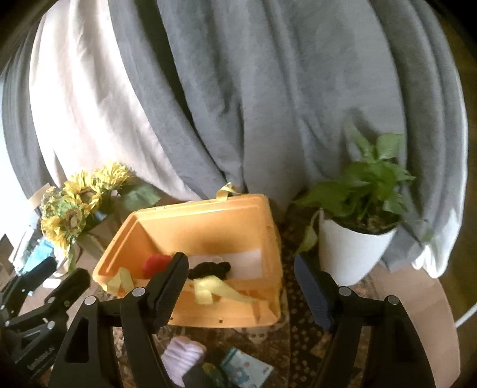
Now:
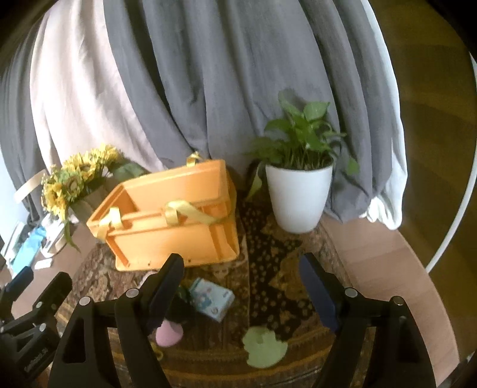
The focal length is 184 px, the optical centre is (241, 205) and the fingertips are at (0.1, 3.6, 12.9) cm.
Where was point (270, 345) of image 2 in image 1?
out of view
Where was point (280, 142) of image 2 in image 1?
[348, 191]
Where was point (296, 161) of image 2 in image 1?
[357, 210]
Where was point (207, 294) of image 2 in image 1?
[244, 369]
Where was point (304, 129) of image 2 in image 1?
[388, 183]
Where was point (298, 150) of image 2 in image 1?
[364, 199]
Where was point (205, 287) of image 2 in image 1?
[241, 360]
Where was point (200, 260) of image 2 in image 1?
[233, 322]
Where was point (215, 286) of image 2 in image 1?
[254, 360]
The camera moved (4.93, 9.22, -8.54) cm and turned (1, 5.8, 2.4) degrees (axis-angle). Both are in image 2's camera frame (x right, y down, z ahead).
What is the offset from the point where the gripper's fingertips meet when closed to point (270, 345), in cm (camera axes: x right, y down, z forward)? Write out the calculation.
Match in image 1: out of view, so can't triangulate
Depth ~ 17.8 cm
Right of the camera ~ 3.6 cm
Down from the camera ~ 17.3 cm
Offset = (right, down, depth) - fingertips = (3.6, 17.3, 17.8) - (0.1, 3.6, 12.9) = (3.5, 13.7, 4.9) cm
Would closing now pinch that exact spot? no
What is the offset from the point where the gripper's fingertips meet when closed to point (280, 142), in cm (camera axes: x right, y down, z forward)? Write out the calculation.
Match in image 1: (348, 191)
Lens distortion: noticeable, but triangulation still works here
With the camera's turn undone = (348, 191) rotated by (-1, -5.8, -2.4) degrees = (324, 191)
Parallax in y = 191 - 142 = 49 px
Pixels from centre = 191 - 205 = -14 px
Depth = (focal length * move down - pixels from centre * move ahead) / parallax = (184 * 9.22 - (-14) * (-8.54)) / 49 = (1696.48 - 119.56) / 49 = 1576.92 / 49 = 32.2 cm
Right of the camera ~ 7.3 cm
Down from the camera ~ -11.7 cm
Offset = (right, down, depth) - fingertips = (7.3, -11.7, 32.2) - (0.1, 3.6, 12.9) = (7.2, -15.3, 19.3) cm
Would closing now pinch that exact spot? no
